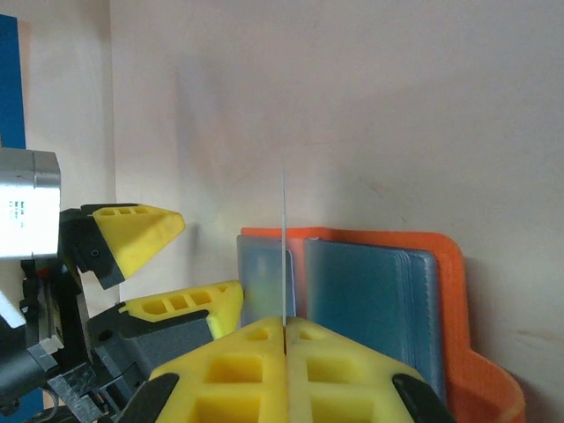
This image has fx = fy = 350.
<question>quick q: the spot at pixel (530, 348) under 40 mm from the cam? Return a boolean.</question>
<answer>false</answer>
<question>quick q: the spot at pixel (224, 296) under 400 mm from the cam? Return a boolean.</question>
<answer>true</answer>
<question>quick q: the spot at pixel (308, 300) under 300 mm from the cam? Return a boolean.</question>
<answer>true</answer>
